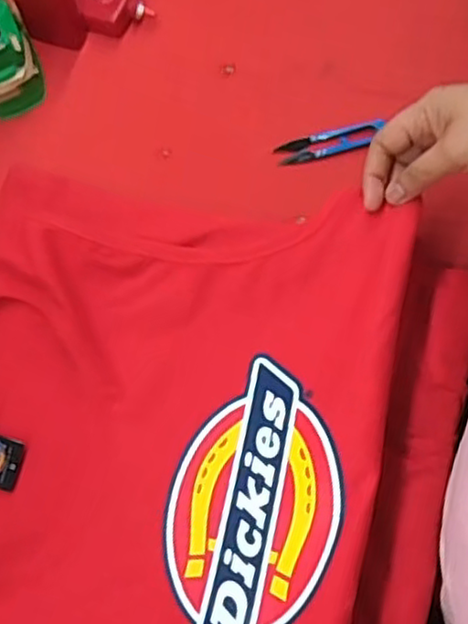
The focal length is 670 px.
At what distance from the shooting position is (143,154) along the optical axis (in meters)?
0.635

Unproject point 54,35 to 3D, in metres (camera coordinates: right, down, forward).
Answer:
(-0.174, -0.266, 0.667)

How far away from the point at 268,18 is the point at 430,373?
375mm

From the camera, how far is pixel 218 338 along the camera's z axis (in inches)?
21.81

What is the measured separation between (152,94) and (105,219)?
154 millimetres

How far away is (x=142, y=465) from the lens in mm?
537

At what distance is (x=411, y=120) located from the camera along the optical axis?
1.614ft

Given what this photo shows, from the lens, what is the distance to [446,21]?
2.185 feet

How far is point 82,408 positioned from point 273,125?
1.030ft

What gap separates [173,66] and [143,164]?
107 mm

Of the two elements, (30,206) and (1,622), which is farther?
(30,206)

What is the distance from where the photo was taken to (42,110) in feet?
2.149

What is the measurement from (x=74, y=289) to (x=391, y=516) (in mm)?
313

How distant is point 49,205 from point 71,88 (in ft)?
0.521

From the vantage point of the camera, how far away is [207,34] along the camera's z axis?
668mm

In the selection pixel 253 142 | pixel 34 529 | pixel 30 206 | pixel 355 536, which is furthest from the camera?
pixel 253 142

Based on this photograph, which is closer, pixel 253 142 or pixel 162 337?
pixel 162 337

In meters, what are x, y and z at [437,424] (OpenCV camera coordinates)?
(0.166, 0.092, 0.545)

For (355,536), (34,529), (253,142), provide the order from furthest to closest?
(253,142) → (34,529) → (355,536)

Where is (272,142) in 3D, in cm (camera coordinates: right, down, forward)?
(3.6, -15.7, 63.8)

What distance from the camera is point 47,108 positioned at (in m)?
0.656

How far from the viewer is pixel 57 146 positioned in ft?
2.090
